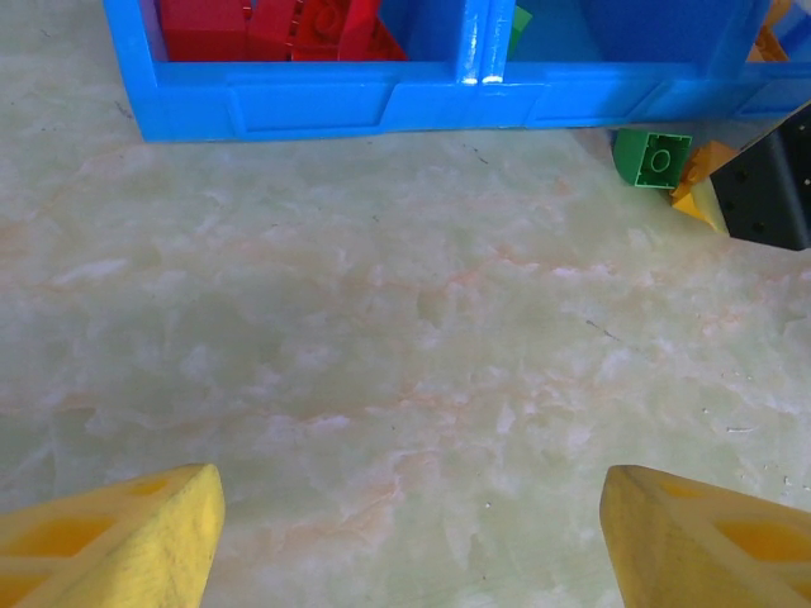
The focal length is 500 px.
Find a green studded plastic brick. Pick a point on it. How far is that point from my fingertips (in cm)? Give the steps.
Where the fingertips would meet: at (411, 459), depth ≈ 9.5 cm
Green studded plastic brick: at (649, 158), depth ≈ 29.7 cm
Forward = object depth - fingertip depth = 29.7 - 9.5 = 20.2 cm
Right of the fingertips ≈ 14.6 cm
Down from the fingertips ≈ -11.7 cm
Total distance = sqrt(forward^2 + right^2 + down^2) = sqrt(20.2^2 + 14.6^2 + (-11.7)^2) = 27.5 cm
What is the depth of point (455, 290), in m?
0.257
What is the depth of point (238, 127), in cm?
22.5
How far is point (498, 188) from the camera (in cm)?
28.8
